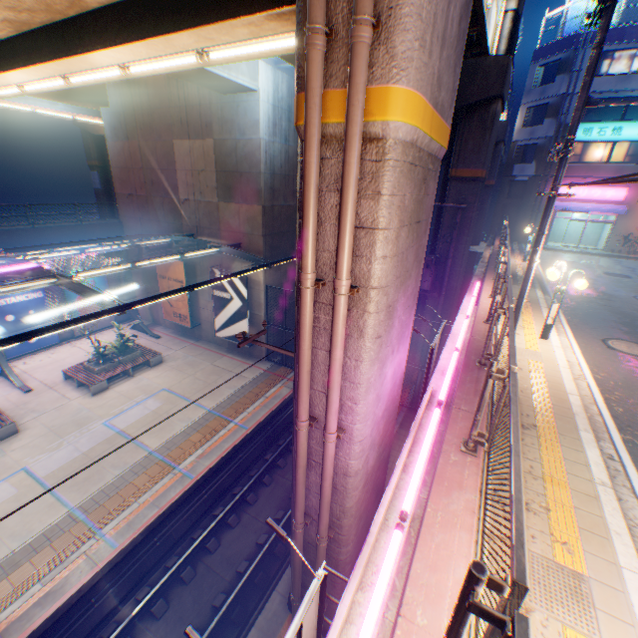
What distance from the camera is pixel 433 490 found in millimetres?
3531

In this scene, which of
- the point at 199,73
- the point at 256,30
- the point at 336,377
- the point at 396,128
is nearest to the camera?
the point at 396,128

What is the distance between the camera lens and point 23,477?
11414 millimetres

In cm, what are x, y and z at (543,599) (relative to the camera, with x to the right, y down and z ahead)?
(247, 308, 350)

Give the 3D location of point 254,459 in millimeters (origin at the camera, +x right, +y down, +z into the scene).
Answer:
(-2882, 6277, 14297)

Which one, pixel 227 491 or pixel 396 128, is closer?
pixel 396 128

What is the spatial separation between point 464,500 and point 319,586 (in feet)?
7.38

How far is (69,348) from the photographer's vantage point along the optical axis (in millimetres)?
19938

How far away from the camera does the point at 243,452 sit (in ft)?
45.2

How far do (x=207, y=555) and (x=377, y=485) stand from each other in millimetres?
6782

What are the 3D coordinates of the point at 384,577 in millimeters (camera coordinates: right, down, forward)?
(596, 2363, 2914)

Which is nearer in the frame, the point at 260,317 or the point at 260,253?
the point at 260,253

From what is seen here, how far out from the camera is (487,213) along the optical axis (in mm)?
60062

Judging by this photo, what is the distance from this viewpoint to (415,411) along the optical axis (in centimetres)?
1590

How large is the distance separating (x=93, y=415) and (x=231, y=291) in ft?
28.5

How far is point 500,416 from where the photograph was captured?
374 centimetres

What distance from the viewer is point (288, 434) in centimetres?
1574

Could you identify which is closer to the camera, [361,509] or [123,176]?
[361,509]

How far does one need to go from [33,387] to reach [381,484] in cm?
1791

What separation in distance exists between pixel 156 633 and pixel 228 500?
4.08 m

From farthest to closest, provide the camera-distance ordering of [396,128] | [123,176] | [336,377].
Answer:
1. [123,176]
2. [336,377]
3. [396,128]

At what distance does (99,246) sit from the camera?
14.6 meters

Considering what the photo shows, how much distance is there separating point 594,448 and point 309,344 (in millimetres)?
5455
